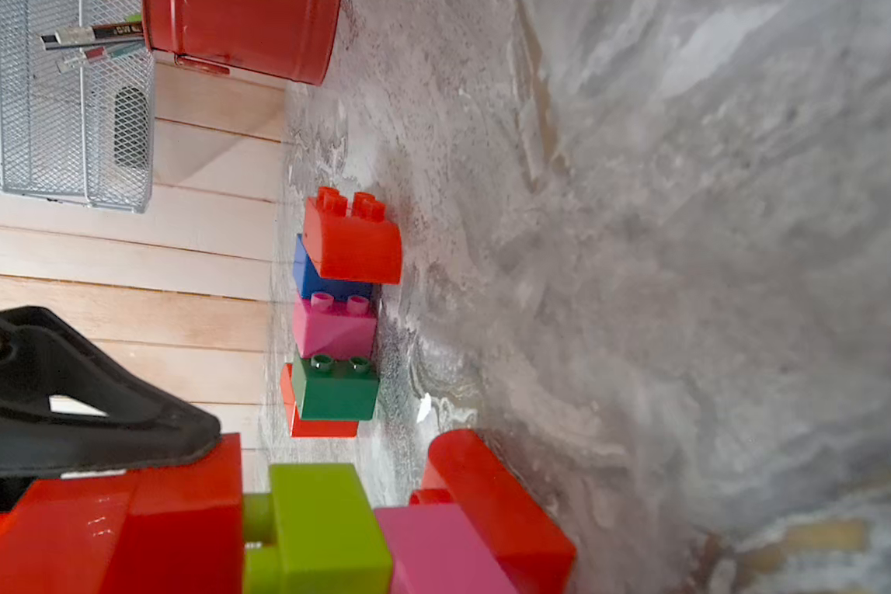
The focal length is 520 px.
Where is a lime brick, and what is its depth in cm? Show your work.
Position in the image: (318, 571)
Edges: (245, 586), (388, 591)
Span in the image = √((388 − 245)² + (591 − 586)²) = 143 px
True span ≈ 2.4 cm
Depth = focal length × true span / span in the image = 520 × 2.4 / 143 = 8.7 cm
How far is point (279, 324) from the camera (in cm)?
53.4
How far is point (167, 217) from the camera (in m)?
0.613
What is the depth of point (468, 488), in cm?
11.7
